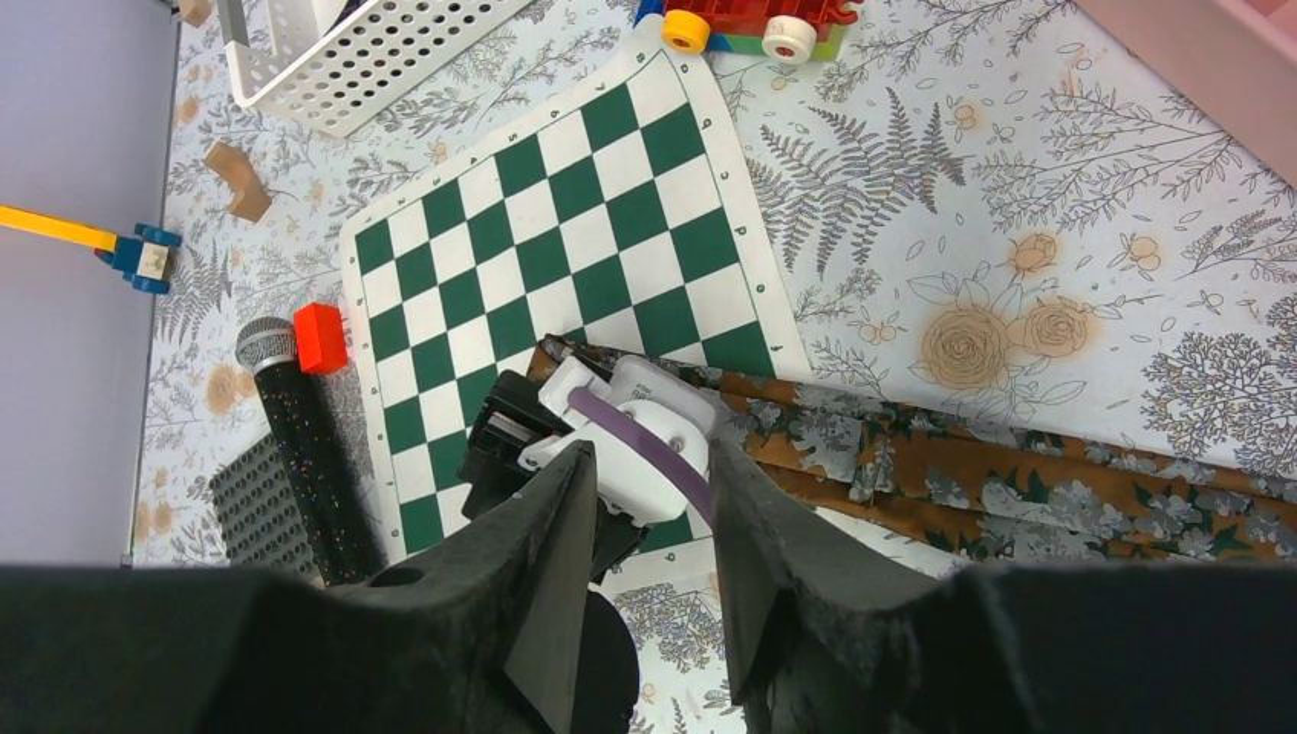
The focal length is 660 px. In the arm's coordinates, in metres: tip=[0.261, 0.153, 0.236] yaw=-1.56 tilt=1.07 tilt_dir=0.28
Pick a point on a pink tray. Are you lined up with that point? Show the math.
Pink tray: pixel (1218, 45)
Going straight down, the gripper lands at: (839, 458)
Error right in the picture: about 0.159 m
Error up in the picture: about 0.156 m
Picture right, in the arm's axes = (cos(yaw), sin(yaw)) = (cos(-1.56), sin(-1.56)) = (0.011, -1.000)
Picture up, in the arm's axes = (-sin(yaw), cos(yaw)) = (1.000, 0.011)
Move = error right * picture right + error up * picture up = 0.159 * (0.011, -1.000) + 0.156 * (1.000, 0.011) = (0.158, -0.157) m
New position = tip + move = (0.261, 0.153) + (0.158, -0.157) = (0.419, -0.004) m
Distance to move = sqrt(0.158^2 + (-0.157)^2) = 0.223 m
Lined up (within 0.02 m)? 0.223 >= 0.02, so no
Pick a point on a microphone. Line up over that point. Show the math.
Microphone: pixel (349, 558)
Going straight down, the gripper lands at: (839, 458)
Error right in the picture: about -0.341 m
Error up in the picture: about -0.067 m
Picture right, in the arm's axes = (cos(yaw), sin(yaw)) = (cos(-1.56), sin(-1.56)) = (0.011, -1.000)
Picture up, in the arm's axes = (-sin(yaw), cos(yaw)) = (1.000, 0.011)
Move = error right * picture right + error up * picture up = -0.341 * (0.011, -1.000) + (-0.067) * (1.000, 0.011) = (-0.071, 0.340) m
New position = tip + move = (0.261, 0.153) + (-0.071, 0.340) = (0.190, 0.493) m
Distance to move = sqrt((-0.071)^2 + 0.340^2) = 0.347 m
Lined up already (within 0.02 m)? 0.347 >= 0.02, so no
